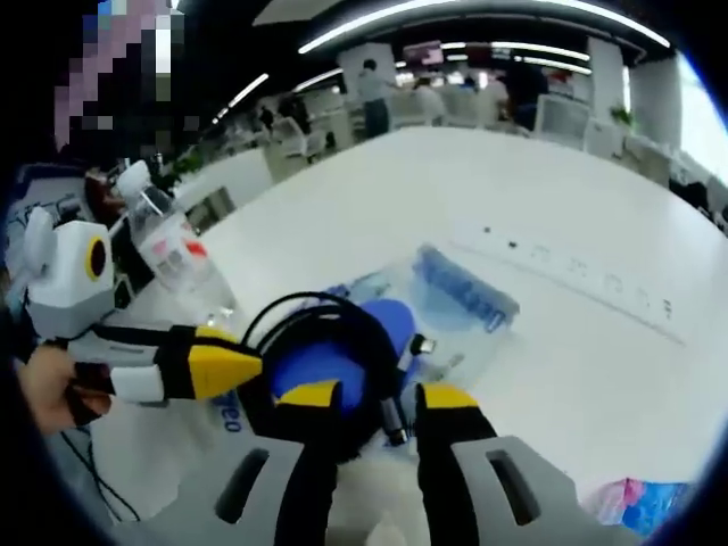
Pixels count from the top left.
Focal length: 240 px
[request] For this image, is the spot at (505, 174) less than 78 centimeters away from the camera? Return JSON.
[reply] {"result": true}
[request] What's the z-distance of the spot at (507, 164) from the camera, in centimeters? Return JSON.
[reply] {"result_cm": 36.0}
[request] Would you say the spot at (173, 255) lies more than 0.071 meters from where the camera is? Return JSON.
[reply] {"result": true}
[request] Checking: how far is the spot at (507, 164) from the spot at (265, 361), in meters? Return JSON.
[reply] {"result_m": 0.467}
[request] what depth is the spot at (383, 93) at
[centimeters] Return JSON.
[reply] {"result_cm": 234.4}
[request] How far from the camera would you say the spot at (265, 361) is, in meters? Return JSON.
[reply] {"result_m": 0.144}
